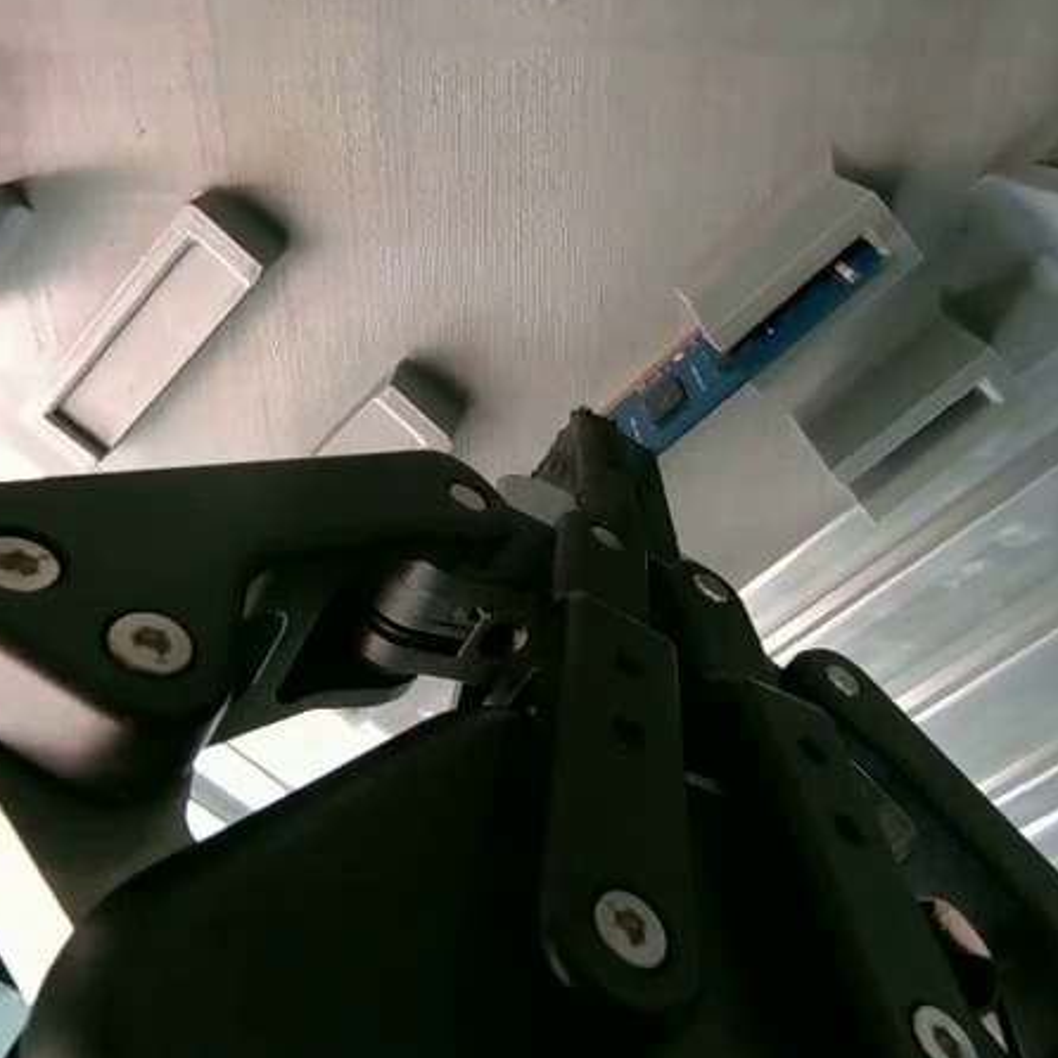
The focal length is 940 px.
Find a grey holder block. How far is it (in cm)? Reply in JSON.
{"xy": [217, 247], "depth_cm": 16.8}
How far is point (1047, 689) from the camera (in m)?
0.23
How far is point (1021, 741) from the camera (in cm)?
24.2
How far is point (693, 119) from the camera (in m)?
0.17
